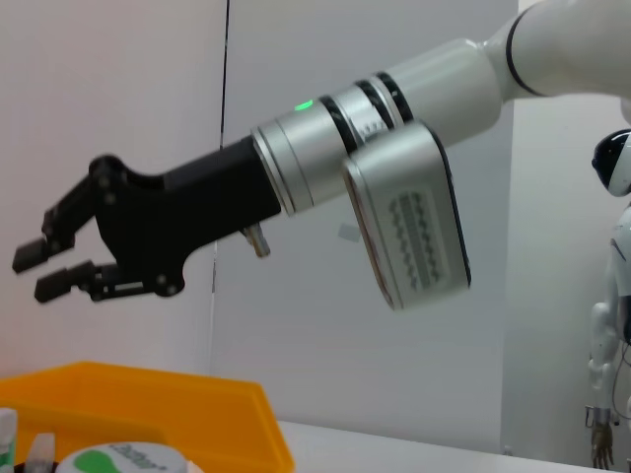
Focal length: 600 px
The z-distance from the camera to the spot at pixel (251, 71) is 85.6 cm.
Of the two, the spot at pixel (555, 289) and the spot at pixel (193, 312), the one nearest the camera is the spot at pixel (193, 312).
A string stretched from the spot at pixel (595, 344) to the spot at pixel (193, 312) would measure 176.7 cm.
The Euclidean distance from the spot at pixel (36, 215) to the spot at pixel (555, 289) measures 216.5 cm.
The distance of the spot at pixel (455, 420) from the spot at pixel (251, 71) is about 54.4 cm.
From the viewpoint of this photo, the spot at pixel (36, 215) is 54.5 cm away.
The spot at pixel (455, 420) sits 75.5 cm from the camera.
